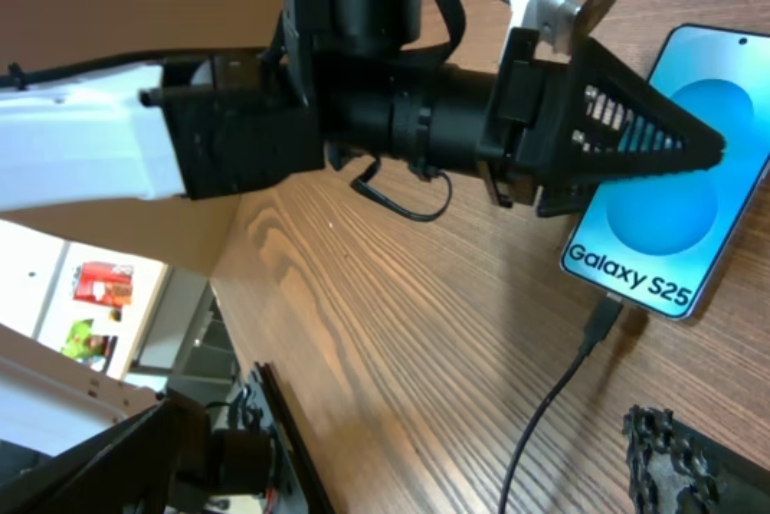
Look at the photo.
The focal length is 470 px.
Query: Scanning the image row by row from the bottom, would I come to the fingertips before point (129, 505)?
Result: no
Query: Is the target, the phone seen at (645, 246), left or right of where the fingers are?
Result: right
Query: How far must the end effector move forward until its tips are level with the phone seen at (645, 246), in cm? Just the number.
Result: 16.1
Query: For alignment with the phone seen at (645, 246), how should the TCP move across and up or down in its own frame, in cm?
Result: right 12.9, then down 2.8
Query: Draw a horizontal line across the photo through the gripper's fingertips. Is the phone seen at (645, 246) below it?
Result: no
